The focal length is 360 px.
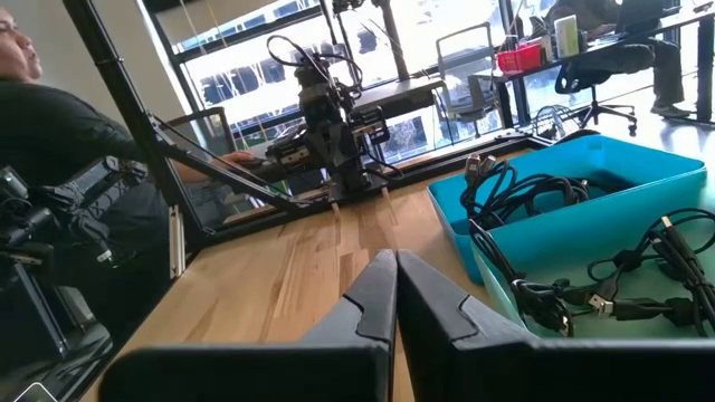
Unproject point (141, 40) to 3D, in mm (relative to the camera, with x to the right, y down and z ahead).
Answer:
(-2037, -1474, 3275)

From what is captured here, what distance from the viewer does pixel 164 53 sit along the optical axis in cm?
341.0

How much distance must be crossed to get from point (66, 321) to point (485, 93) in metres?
3.674

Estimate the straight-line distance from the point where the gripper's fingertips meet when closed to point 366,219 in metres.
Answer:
0.553

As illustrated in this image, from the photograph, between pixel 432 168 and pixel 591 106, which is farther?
pixel 591 106

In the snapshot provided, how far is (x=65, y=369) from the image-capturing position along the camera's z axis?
2.219 meters

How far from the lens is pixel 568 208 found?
1.146ft

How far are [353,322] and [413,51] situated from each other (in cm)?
362.3

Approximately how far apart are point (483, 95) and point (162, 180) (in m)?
2.942

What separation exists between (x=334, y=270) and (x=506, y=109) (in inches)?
97.39

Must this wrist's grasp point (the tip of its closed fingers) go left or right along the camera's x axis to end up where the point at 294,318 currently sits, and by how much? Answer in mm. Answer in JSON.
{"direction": "left", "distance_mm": 96}

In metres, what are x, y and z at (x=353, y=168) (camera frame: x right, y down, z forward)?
(-0.021, -0.071, 0.758)

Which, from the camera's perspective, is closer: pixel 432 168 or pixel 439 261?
pixel 439 261

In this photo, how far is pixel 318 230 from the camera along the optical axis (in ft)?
2.229

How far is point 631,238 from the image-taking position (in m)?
0.356

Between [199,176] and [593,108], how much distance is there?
3453 millimetres

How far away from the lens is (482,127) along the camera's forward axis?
3.218 m

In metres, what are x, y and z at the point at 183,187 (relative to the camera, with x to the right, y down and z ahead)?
(-0.376, -0.031, 0.752)

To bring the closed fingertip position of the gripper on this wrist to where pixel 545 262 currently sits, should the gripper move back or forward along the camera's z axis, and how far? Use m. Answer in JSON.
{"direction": "forward", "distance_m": 0.254}

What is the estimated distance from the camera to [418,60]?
11.105 ft

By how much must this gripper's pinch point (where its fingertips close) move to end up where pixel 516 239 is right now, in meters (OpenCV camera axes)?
(0.141, 0.019, 0.248)

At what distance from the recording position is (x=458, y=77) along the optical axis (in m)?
3.312

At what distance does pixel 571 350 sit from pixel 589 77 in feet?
11.768

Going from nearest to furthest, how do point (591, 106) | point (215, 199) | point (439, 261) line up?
1. point (439, 261)
2. point (215, 199)
3. point (591, 106)

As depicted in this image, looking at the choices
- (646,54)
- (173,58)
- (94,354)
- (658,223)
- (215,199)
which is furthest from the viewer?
(173,58)

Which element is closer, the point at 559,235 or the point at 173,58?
the point at 559,235

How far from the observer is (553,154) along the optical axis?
20.47 inches
